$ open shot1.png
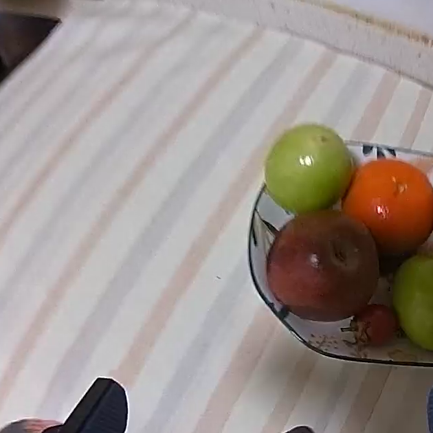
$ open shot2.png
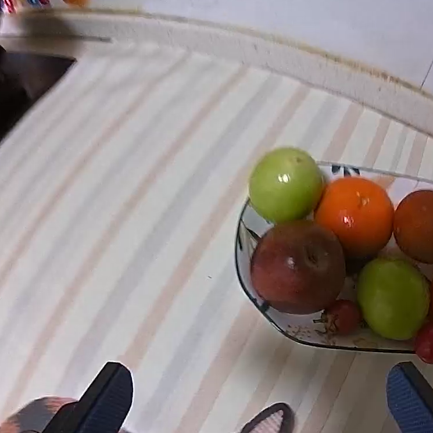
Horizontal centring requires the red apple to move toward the left.
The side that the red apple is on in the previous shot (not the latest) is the right.
